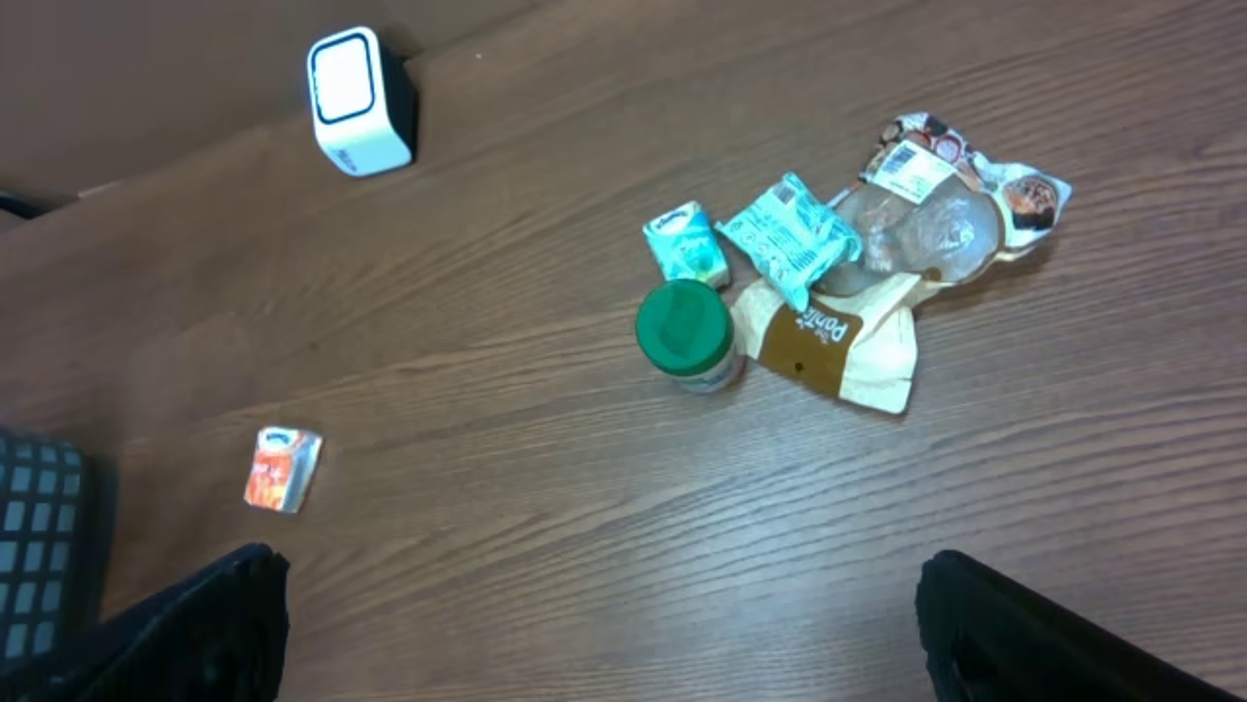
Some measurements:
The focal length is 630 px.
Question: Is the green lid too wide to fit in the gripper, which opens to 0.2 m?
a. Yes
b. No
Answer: b. No

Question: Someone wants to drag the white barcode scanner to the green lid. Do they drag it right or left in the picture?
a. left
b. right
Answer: b. right

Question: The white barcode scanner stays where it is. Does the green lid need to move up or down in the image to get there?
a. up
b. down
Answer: a. up

